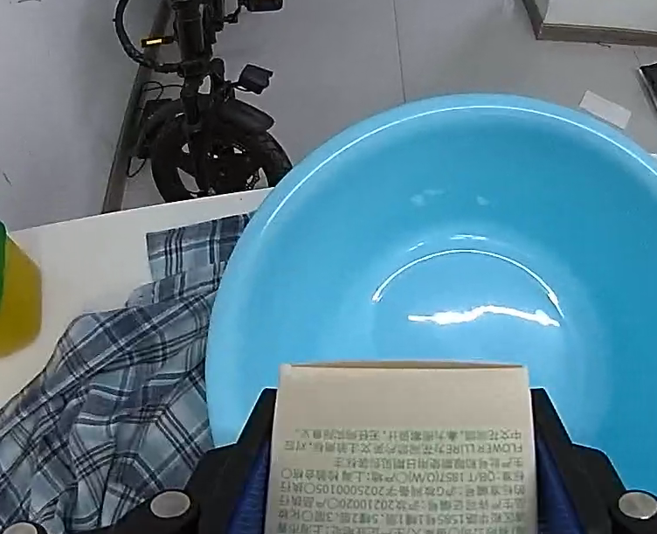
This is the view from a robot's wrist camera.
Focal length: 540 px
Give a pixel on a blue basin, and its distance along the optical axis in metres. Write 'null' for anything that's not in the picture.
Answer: x=474, y=284, 0.375 m
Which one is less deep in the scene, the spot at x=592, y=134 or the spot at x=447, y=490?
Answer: spot at x=447, y=490
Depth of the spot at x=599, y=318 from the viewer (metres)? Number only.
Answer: 0.351
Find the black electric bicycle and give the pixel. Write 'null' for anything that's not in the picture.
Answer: x=202, y=21
